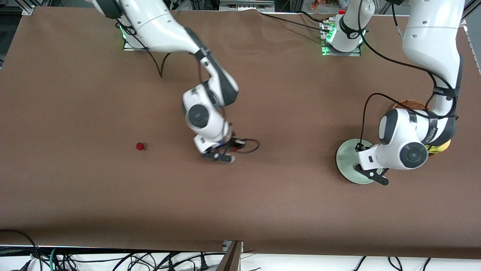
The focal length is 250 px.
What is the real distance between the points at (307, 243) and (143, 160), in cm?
76.5
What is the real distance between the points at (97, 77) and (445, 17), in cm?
134.8
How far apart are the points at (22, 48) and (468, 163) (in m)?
2.198
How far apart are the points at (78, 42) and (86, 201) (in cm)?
82.4
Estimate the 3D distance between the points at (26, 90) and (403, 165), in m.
1.592
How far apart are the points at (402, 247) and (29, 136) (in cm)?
165.4
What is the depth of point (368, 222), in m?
0.991
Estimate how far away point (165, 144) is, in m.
1.098
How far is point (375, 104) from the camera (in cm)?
115.7
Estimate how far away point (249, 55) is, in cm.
123.1
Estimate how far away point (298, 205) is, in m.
1.012
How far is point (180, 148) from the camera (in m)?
1.093
